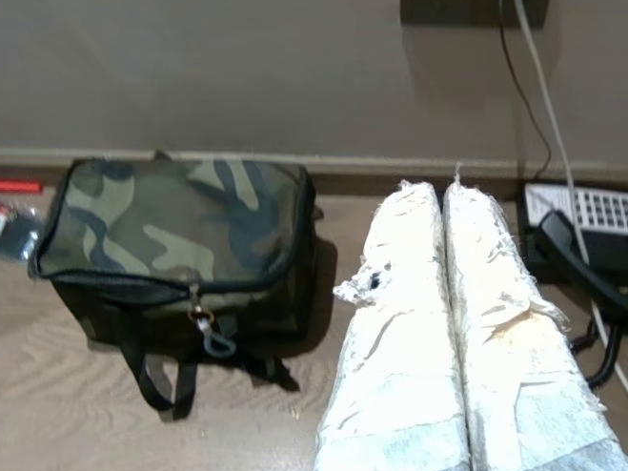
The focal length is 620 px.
Comparing the spot at 148,171 with the spot at 278,156, the object at greater depth is the spot at 278,156.
Looking through the camera, the spot at 89,164 is about 85.2 centimeters away.
As the crow flies, the spot at 89,164 to the spot at 496,168 is 57.7 centimeters.
In camera coordinates, the spot at 504,194 has a depth of 95.5 centimeters.
In camera coordinates, the spot at 314,336 has a depth of 86.2 centimeters.
